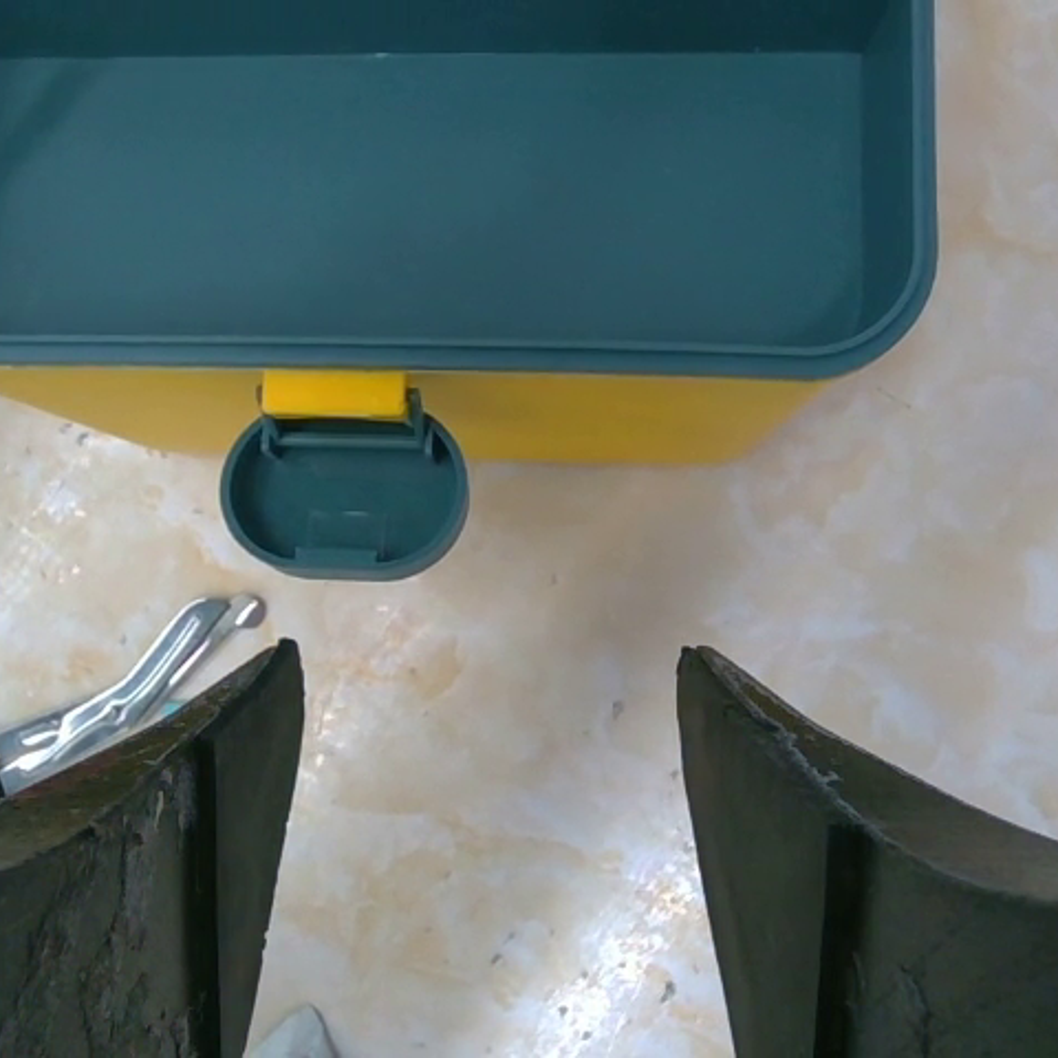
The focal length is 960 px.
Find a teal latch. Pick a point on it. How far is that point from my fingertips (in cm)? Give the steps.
Where the fingertips would meet: pixel (488, 667), depth ≈ 14.9 cm
Teal latch: pixel (340, 486), depth ≈ 19.0 cm
Ahead = object depth − fingertip depth = 19.0 − 14.9 = 4.1 cm
Right of the fingertips ≈ -3.1 cm
Down from the fingertips ≈ -3.0 cm
Distance = √(ahead² + right² + down²) = √(4.1² + (-3.1)² + (-3.0)²) = 6.0 cm
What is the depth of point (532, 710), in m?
0.293
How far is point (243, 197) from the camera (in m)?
0.202
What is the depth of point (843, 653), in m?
0.289
